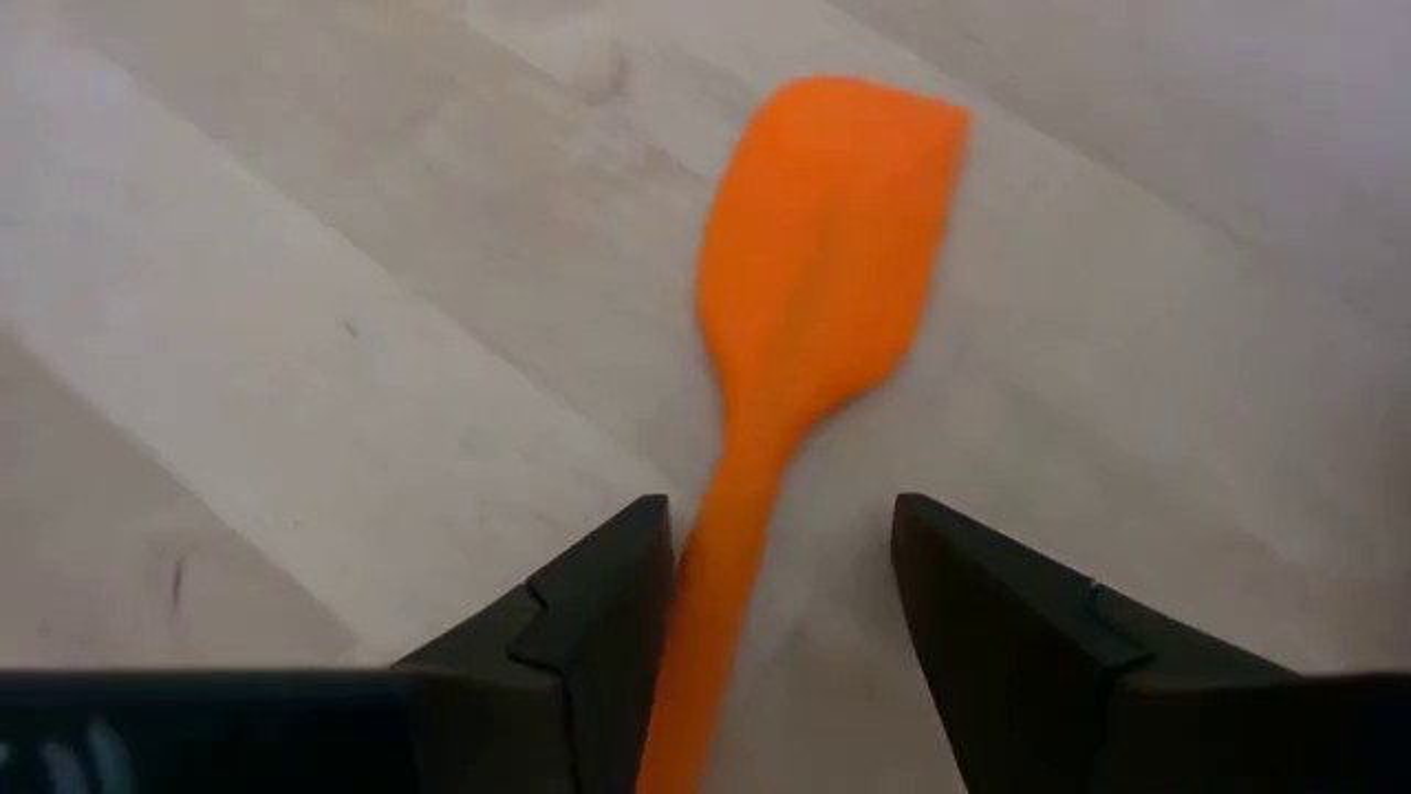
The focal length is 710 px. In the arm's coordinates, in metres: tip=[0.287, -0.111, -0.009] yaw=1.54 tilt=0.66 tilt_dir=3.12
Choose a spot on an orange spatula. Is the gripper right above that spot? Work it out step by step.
Orange spatula: at (827, 221)
Where the gripper would land: (777, 520)
Gap right in the picture ≈ 0.009 m
Gap up in the picture ≈ 0.049 m
Picture right, in the arm's axes = (cos(yaw), sin(yaw)) = (cos(1.54), sin(1.54)) = (0.031, 1.000)
Picture up, in the arm's axes = (-sin(yaw), cos(yaw)) = (-1.000, 0.031)
Move = gap right × picture right + gap up × picture up = 0.009 × (0.031, 1.000) + 0.049 × (-1.000, 0.031) = (-0.049, 0.011) m
Target = tip + move = (0.287, -0.111) + (-0.049, 0.011) = (0.238, -0.100) m
Length of the move = √((-0.049)² + 0.011²) = 0.050 m
Lined up (within 0.02 m)? 0.050 ≥ 0.02, so no
